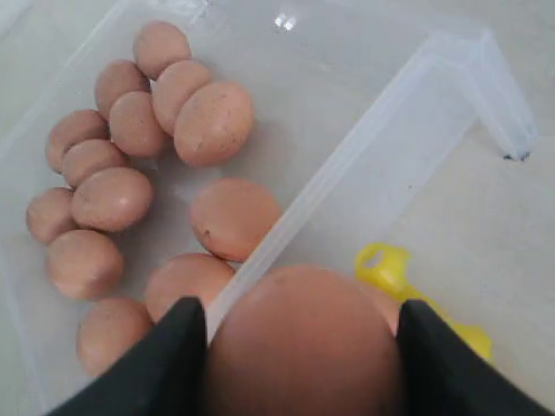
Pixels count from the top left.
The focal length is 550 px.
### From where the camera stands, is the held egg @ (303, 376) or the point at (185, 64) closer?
the held egg @ (303, 376)

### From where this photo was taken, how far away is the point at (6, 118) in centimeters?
65.8 centimeters

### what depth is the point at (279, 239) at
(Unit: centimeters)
21.5 centimeters

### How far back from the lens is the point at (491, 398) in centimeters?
7.9 centimeters

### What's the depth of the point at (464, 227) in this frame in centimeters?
24.2 centimeters

